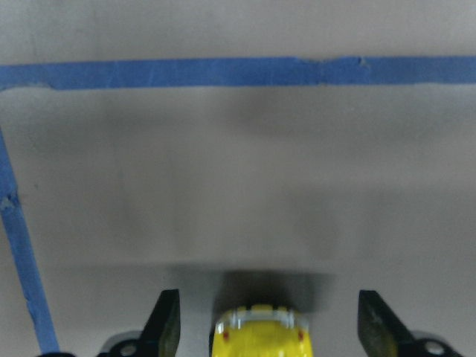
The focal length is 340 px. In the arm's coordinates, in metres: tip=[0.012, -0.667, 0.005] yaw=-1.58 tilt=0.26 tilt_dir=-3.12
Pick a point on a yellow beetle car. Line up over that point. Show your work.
Yellow beetle car: pixel (260, 331)
Where the gripper would land: (264, 287)
Error right in the picture ≈ -0.003 m
Error up in the picture ≈ -0.011 m
Picture right, in the arm's axes = (cos(yaw), sin(yaw)) = (cos(-1.58), sin(-1.58)) = (-0.009, -1.000)
Picture up, in the arm's axes = (-sin(yaw), cos(yaw)) = (1.000, -0.009)
Move = error right × picture right + error up × picture up = -0.003 × (-0.009, -1.000) + (-0.011) × (1.000, -0.009) = (-0.011, 0.003) m
New position = tip + move = (0.012, -0.667) + (-0.011, 0.003) = (0.001, -0.664) m
Distance to move = √((-0.011)² + 0.003²) = 0.011 m
Lined up already (within 0.02 m)? 0.011 < 0.02, so yes
